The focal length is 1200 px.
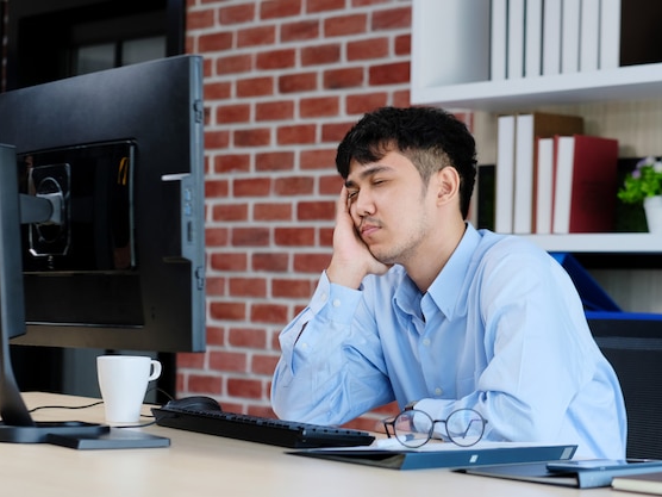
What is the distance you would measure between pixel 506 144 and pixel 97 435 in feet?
4.60

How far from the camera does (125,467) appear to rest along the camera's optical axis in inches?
51.8

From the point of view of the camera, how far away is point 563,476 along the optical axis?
1.28 meters

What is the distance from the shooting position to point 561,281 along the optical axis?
1.96m

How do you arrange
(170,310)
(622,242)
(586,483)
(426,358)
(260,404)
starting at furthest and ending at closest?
(260,404) > (622,242) > (426,358) > (170,310) > (586,483)

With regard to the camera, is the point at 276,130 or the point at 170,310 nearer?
the point at 170,310

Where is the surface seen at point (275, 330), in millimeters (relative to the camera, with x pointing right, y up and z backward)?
(-161, -239, -3488)

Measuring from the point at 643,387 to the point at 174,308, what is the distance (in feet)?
2.93

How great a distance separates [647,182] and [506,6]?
1.69ft

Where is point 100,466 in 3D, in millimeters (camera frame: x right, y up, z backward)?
(-255, -241, -1324)

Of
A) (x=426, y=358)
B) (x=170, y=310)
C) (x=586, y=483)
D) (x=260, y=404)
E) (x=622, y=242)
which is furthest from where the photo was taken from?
(x=260, y=404)

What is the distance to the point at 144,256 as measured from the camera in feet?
4.99

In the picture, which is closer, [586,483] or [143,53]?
[586,483]

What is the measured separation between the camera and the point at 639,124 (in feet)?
8.78

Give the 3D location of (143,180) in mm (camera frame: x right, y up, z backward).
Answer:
(-237, 86, -1513)

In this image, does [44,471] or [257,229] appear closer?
[44,471]

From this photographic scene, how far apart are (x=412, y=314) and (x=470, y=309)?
16cm

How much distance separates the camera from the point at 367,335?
7.14 ft

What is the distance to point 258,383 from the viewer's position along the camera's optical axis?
351cm

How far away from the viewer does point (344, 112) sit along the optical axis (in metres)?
3.34

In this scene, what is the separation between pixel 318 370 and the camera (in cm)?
208

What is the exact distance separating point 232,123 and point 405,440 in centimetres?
228

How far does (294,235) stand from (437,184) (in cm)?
127
